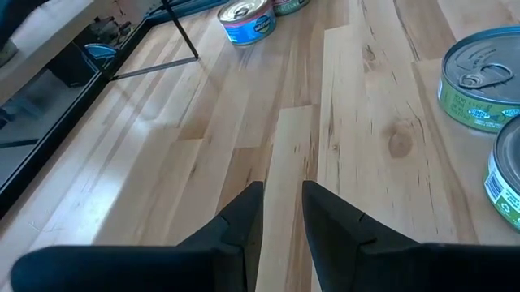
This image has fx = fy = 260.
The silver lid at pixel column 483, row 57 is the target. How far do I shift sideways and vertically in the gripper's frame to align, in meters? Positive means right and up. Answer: +0.158, +0.052
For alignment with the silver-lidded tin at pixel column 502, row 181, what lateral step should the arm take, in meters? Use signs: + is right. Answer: +0.124
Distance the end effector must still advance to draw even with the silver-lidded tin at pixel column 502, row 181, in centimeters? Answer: 3.4
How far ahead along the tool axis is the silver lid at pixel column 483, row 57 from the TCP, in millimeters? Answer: 114
